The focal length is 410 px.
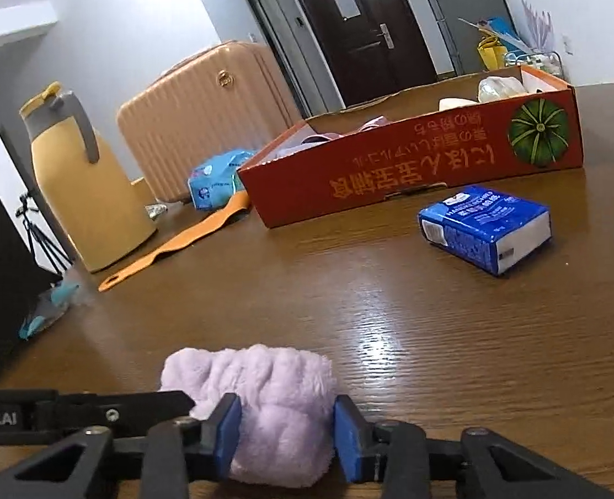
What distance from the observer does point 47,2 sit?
8.920 feet

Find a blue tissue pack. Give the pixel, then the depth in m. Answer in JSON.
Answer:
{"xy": [487, 227], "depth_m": 0.216}

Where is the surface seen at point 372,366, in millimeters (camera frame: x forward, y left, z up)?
(194, -33, -57)

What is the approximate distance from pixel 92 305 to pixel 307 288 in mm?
327

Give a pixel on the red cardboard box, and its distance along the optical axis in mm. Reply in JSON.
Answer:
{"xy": [413, 167], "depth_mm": 351}

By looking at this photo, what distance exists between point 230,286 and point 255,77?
1.405ft

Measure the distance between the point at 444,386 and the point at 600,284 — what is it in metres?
0.105

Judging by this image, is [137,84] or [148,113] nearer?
[148,113]

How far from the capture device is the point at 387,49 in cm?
429.5

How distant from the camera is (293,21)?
159.96 inches

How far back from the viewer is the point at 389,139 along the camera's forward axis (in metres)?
0.343

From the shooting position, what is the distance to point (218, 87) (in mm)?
633

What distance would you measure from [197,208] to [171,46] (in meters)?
2.691

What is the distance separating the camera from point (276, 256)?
1.197ft

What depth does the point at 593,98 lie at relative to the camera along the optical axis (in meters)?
0.469

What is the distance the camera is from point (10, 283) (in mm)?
483

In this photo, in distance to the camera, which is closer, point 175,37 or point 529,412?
point 529,412

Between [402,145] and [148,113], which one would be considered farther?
[148,113]

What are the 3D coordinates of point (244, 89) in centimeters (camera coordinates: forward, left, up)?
(62.7, 9.7, 26.2)
